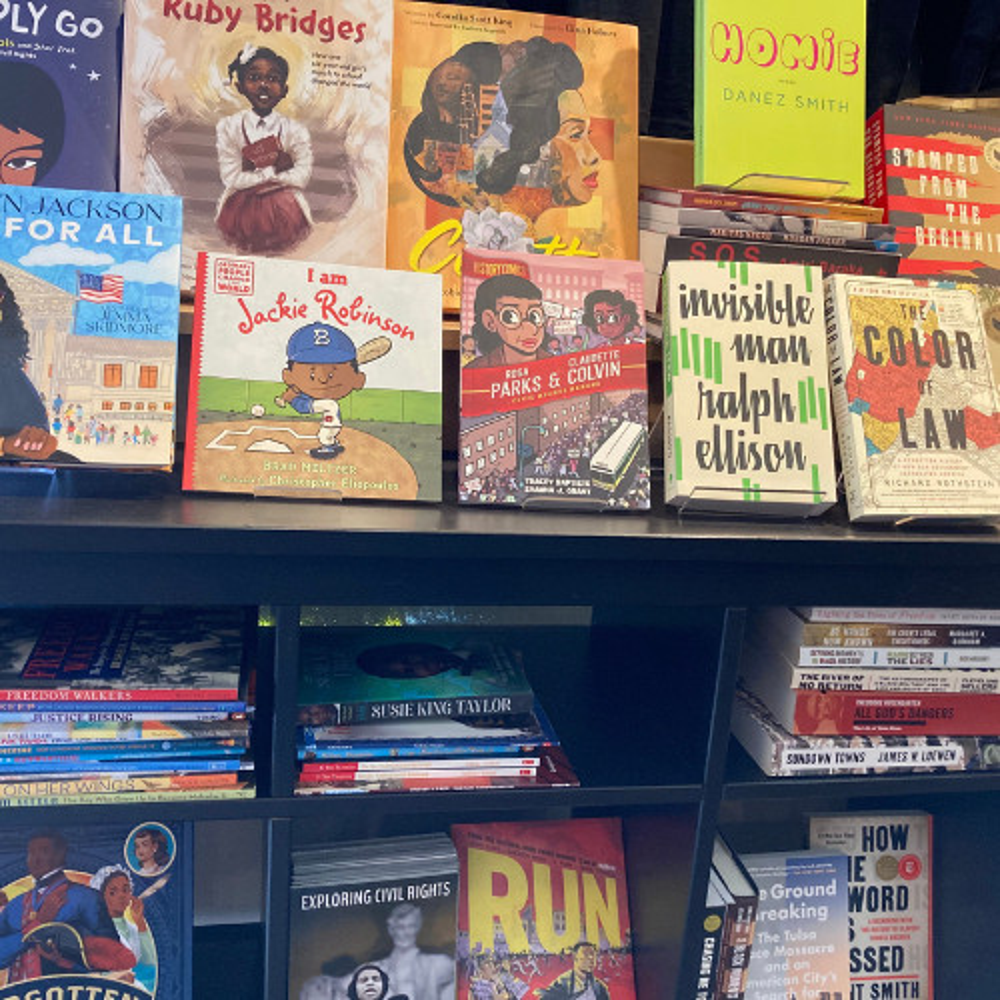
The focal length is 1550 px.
Q1. I'm curious how long the white book cover at 747,389 is.
a: 0.6 feet
b: 0.2 feet
c: 0.4 feet
A1. a

Q2. I need the width of the white book cover at 747,389.
a: 0.7 feet
b: 0.4 feet
A2. b

Q3. How wide is the hardcover book at 553,383, so I know how far to open the claw?
a: 1.2 feet
b: 0.5 feet
c: 0.8 feet
A3. b

